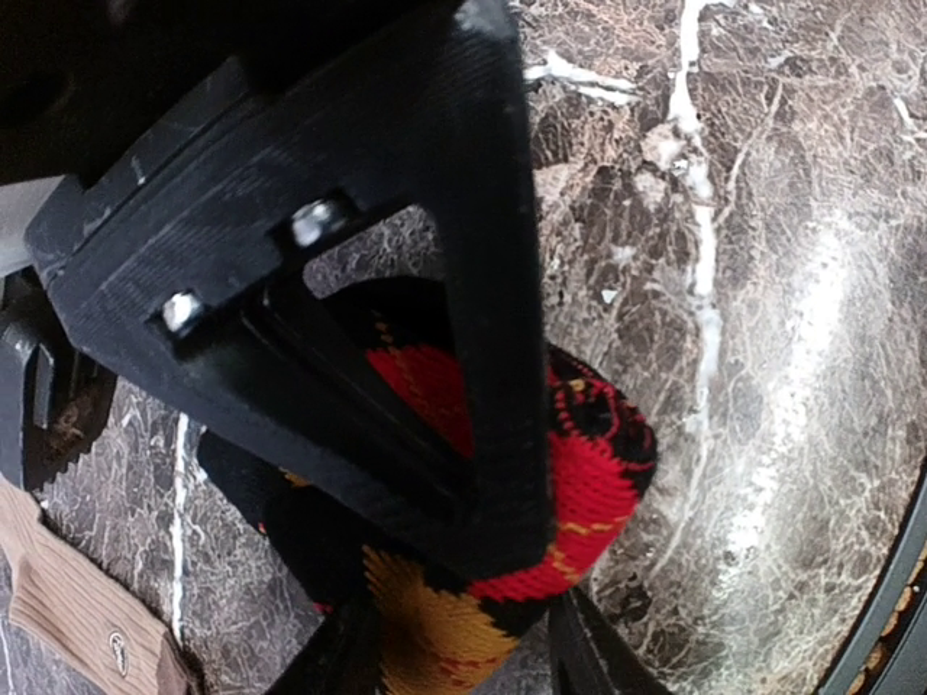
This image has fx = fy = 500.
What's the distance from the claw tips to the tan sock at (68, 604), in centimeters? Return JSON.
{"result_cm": 23.8}
